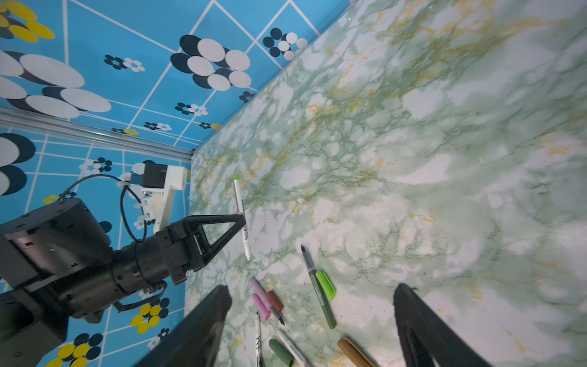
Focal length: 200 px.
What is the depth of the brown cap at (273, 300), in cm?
35.5
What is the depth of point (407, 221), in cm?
25.4
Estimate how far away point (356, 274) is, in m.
0.289
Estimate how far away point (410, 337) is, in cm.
7.9
